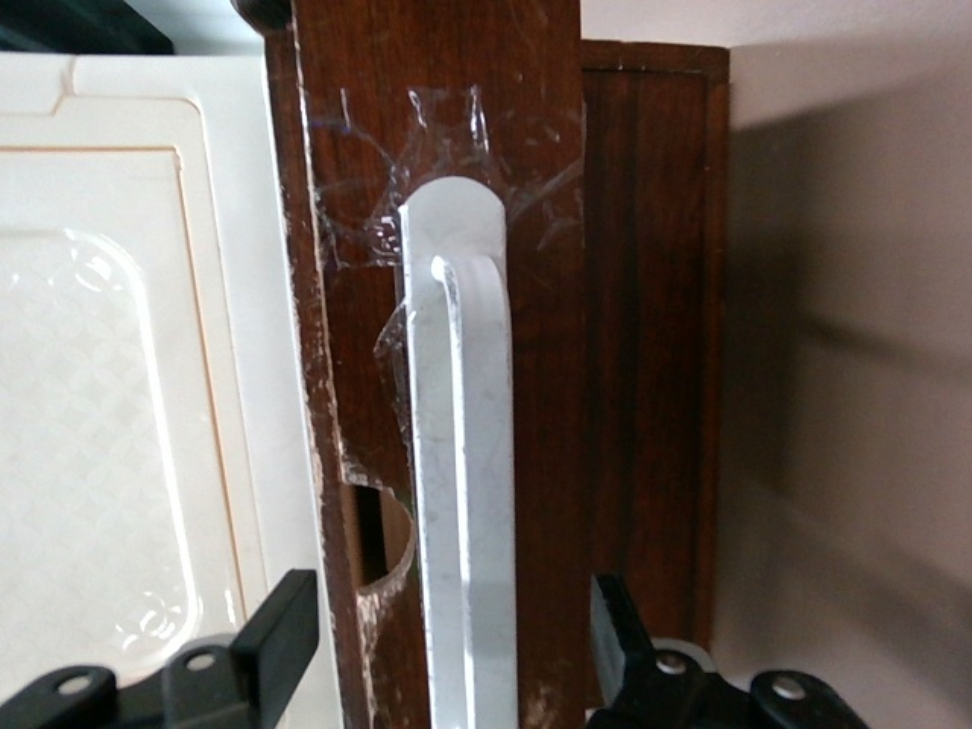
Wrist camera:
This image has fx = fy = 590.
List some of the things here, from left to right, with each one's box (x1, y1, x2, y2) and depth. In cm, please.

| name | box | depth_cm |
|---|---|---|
| white paneled door | [0, 55, 320, 700] | 27.0 |
| brown wooden door | [237, 0, 724, 729] | 29.0 |
| white door handle | [401, 178, 518, 729] | 14.7 |

